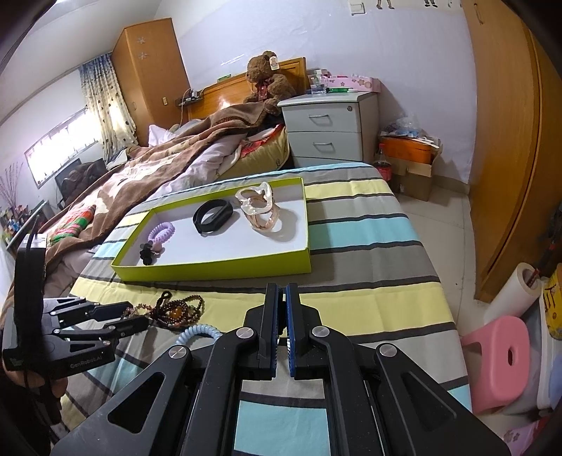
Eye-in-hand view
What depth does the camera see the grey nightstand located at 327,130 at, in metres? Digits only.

0.886

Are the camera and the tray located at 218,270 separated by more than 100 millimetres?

yes

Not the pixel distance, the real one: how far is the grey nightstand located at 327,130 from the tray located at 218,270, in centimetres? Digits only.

89.3

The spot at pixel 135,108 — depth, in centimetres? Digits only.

174.3

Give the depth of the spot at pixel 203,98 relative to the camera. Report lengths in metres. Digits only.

1.687

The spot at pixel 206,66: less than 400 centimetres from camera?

yes

